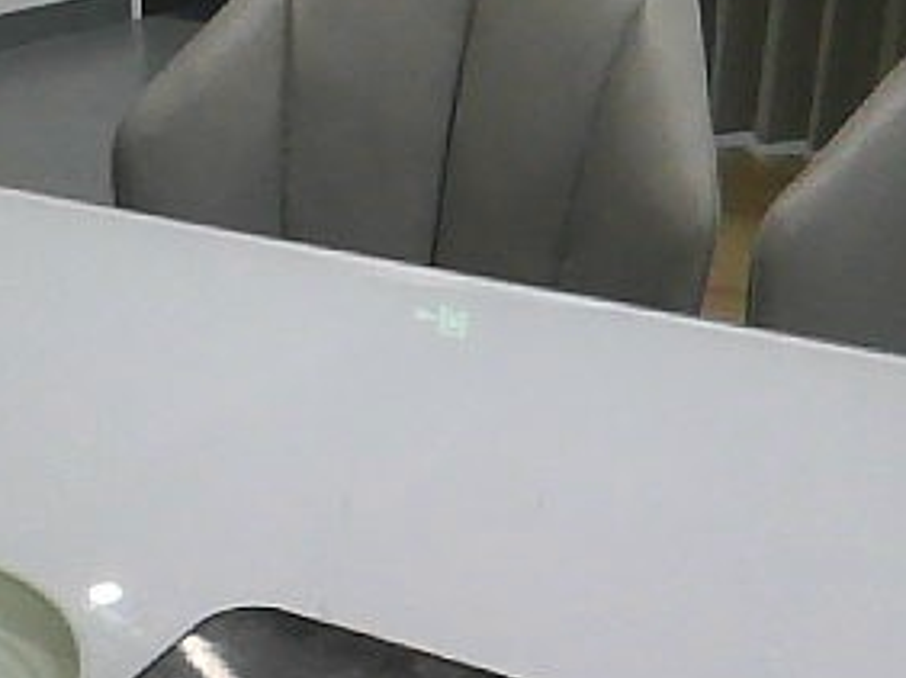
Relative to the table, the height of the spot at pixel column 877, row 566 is 0.00 m.
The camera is 0.33 m above the table.
